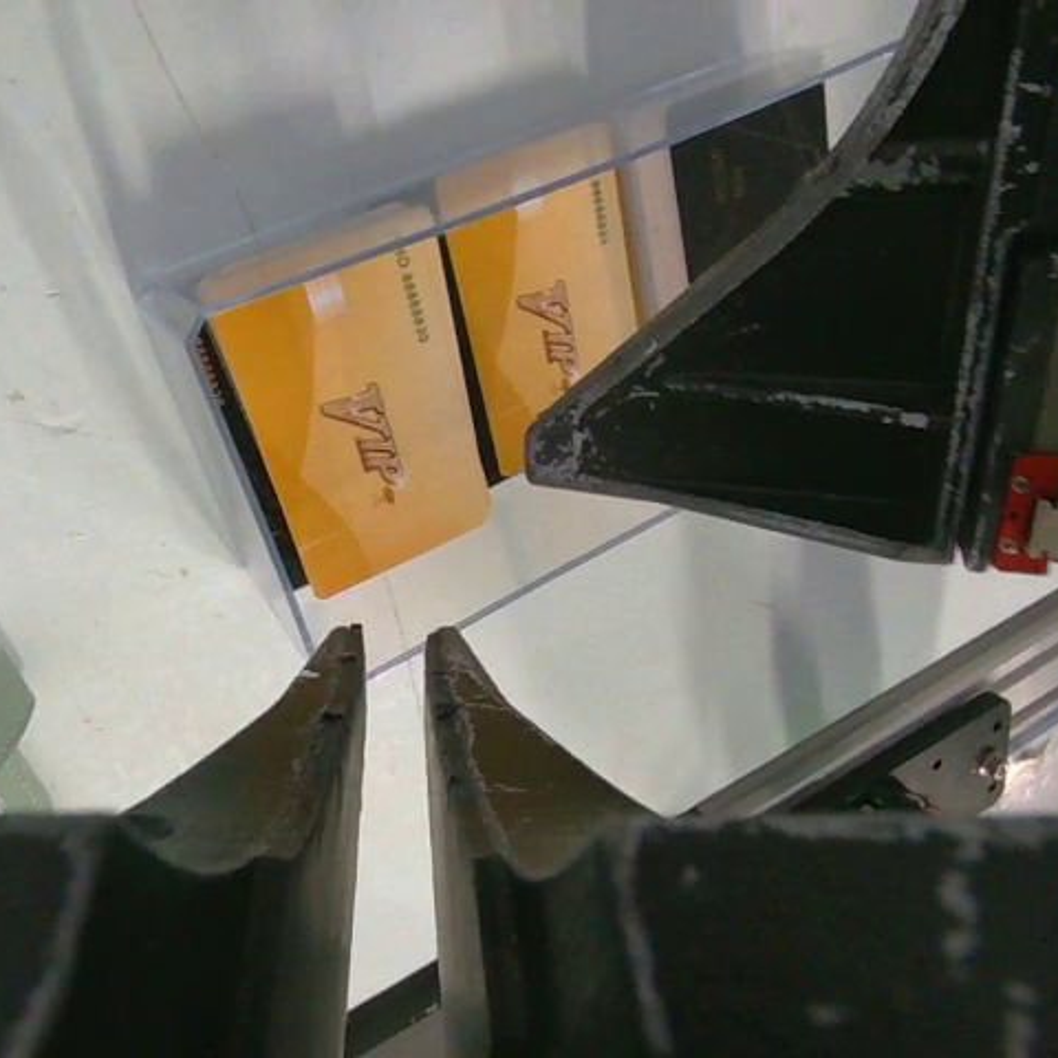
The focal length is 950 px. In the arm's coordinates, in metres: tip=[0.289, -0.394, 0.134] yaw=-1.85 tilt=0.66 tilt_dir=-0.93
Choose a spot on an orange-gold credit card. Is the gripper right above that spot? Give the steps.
Orange-gold credit card: pixel (338, 351)
Going straight down, the gripper lands at: (201, 455)
Gap right in the image ≈ 0.030 m
Gap up in the image ≈ 0.029 m
Image right, in the arm's axes = (cos(yaw), sin(yaw)) = (cos(-1.85), sin(-1.85)) = (-0.276, -0.961)
Image up, in the arm's axes = (-sin(yaw), cos(yaw)) = (0.961, -0.276)
Move = gap right × image right + gap up × image up = 0.030 × (-0.276, -0.961) + 0.029 × (0.961, -0.276) = (0.020, -0.037) m
New position = tip + move = (0.289, -0.394) + (0.020, -0.037) = (0.309, -0.431) m
Length of the move = √(0.020² + (-0.037)²) = 0.042 m
Lined up (within 0.02 m)? 0.042 ≥ 0.02, so no
